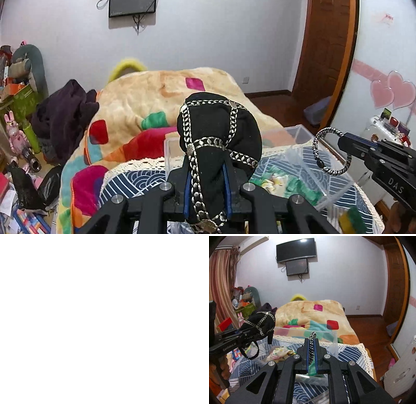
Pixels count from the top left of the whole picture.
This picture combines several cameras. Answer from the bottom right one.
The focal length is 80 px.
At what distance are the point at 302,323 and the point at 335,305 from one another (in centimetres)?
41.2

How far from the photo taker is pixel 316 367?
7.1 cm

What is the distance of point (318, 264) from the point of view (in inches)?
45.37

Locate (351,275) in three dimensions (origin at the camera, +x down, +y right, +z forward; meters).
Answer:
(-0.890, 0.784, 1.192)

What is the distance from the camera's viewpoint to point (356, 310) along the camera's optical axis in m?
1.56

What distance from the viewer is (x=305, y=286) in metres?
1.38

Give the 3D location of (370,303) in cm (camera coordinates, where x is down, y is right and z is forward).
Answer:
(-43.3, 140.3, 143.1)

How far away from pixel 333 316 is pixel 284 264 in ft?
4.41

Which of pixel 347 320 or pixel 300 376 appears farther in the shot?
pixel 347 320

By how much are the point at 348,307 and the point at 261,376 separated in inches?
69.06

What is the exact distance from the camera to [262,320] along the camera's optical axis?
0.18m

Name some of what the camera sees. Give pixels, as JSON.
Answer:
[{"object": "braided bracelet", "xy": [312, 343]}, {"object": "clear box", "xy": [305, 332]}]

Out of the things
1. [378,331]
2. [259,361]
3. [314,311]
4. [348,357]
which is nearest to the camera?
[259,361]

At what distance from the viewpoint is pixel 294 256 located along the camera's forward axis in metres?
1.02

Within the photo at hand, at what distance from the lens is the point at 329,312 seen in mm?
704

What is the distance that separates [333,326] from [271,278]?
4.963 feet

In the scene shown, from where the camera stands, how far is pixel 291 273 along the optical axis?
46.78 inches

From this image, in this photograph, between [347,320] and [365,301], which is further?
[365,301]
